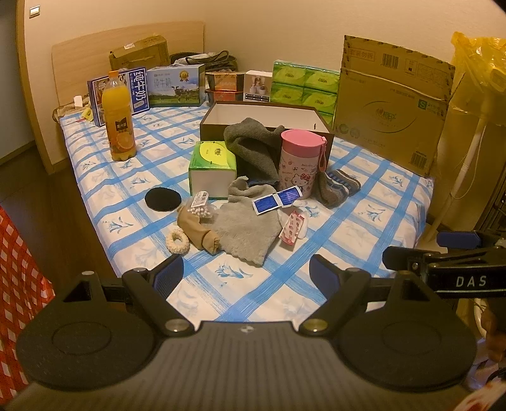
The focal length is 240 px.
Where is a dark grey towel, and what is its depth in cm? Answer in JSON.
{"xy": [255, 146], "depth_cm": 51.9}
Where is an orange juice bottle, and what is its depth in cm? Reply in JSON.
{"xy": [114, 96], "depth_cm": 54.2}
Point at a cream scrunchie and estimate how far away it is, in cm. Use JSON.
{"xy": [176, 233], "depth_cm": 41.0}
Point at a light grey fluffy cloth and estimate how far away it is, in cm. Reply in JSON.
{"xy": [246, 234], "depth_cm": 41.7}
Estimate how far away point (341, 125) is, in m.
0.81
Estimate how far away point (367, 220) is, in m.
0.48
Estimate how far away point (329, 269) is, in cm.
11.0
